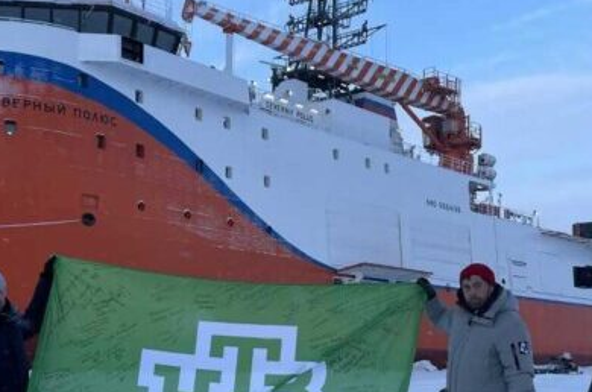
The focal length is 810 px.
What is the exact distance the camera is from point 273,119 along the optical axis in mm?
19310

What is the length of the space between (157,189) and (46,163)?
7.25 ft

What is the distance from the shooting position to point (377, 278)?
1993 centimetres

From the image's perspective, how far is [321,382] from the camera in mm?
4191

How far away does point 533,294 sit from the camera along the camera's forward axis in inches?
1113

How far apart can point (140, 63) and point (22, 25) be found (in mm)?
2286

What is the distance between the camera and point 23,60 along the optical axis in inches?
604

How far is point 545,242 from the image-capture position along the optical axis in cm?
2989

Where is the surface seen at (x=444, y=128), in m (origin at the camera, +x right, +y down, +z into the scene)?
(5.19, -2.33, 28.55)

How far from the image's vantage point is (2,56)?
15.3 m

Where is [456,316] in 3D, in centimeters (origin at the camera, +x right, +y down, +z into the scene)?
(85, 64, 420)

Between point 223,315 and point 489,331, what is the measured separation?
1431 millimetres

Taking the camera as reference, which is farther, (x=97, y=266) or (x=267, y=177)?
(x=267, y=177)

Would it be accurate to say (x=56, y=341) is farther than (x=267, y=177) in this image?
No

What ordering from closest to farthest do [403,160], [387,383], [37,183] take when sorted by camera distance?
[387,383] < [37,183] < [403,160]

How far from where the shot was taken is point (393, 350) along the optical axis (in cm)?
420

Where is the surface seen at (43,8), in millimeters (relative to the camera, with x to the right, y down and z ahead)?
(-5132, -3778, 16868)

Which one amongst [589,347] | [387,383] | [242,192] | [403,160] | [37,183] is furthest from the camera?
[589,347]

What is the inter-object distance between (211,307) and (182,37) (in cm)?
1507

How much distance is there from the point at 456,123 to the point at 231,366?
2505 cm

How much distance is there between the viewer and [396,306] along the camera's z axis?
14.0 feet

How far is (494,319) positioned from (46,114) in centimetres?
1245

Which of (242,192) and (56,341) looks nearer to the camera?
(56,341)
